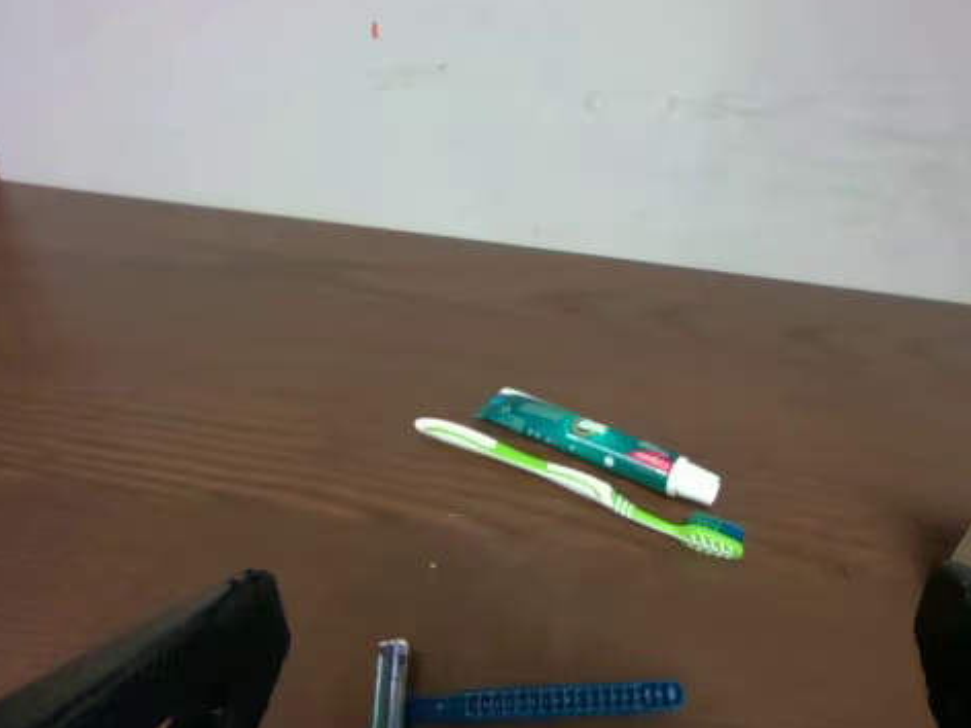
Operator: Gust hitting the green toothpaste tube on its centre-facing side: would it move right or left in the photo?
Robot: right
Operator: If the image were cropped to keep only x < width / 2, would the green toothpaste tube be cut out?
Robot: yes
